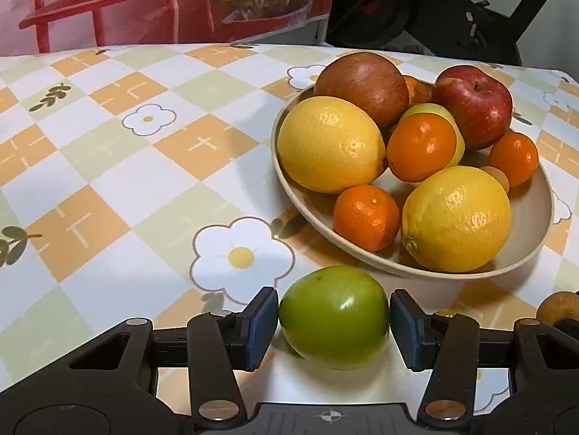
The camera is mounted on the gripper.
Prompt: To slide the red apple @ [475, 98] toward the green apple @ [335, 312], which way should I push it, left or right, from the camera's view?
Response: Left

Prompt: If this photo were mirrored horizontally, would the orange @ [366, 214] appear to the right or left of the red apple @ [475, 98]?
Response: Right

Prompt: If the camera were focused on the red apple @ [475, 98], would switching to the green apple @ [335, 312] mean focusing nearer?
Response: Yes

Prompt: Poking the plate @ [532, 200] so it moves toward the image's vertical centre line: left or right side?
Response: Right

